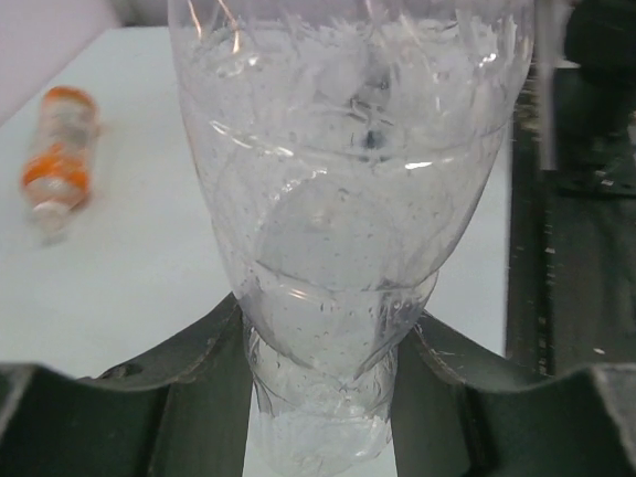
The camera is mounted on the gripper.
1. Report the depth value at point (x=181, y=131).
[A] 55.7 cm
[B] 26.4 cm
[A]
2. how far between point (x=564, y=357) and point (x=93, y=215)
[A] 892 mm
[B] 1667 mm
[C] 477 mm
[C]
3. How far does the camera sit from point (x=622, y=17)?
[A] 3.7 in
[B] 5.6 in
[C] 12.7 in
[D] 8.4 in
[C]
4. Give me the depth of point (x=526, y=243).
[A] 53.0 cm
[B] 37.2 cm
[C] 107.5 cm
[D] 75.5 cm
[B]
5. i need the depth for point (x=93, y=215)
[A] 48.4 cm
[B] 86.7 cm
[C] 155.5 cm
[A]
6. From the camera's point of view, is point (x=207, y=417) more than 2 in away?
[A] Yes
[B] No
[A]
